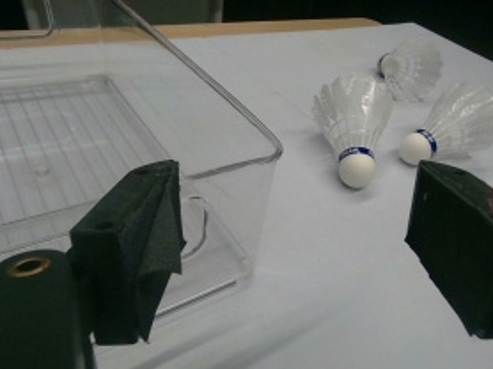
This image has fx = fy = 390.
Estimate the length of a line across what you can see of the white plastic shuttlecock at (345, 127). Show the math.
Real size ≈ 5.0 cm
Endpoints: (316, 119), (377, 136)
Size in pixels = √((377 − 316)² + (136 − 119)²) = 63 px
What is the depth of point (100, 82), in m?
0.331
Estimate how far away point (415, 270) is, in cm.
22.7
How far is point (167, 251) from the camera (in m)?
0.096
